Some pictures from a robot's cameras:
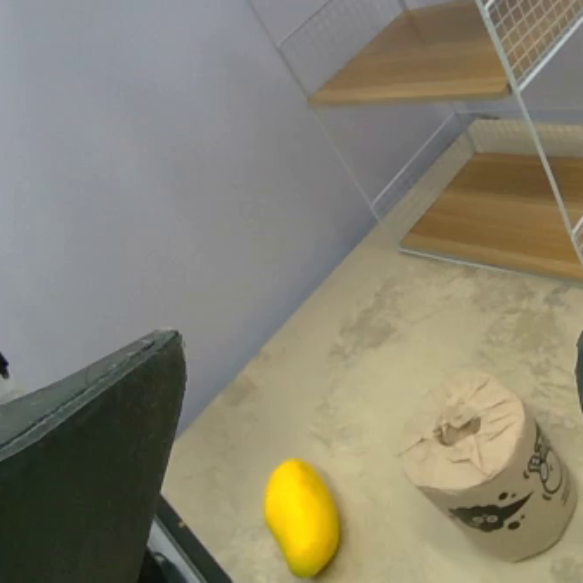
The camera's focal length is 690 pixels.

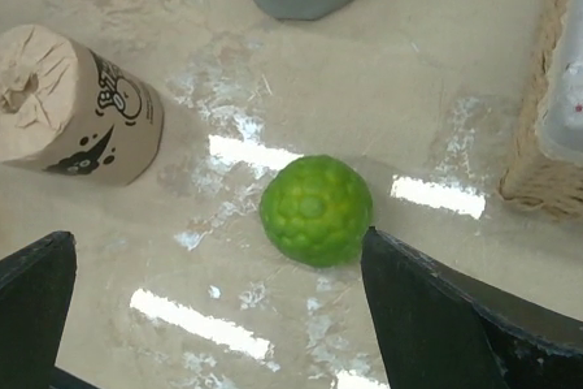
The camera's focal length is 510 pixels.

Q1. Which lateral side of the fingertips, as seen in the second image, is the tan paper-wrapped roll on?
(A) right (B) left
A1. (B)

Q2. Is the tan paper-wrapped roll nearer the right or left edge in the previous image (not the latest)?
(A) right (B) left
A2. (A)

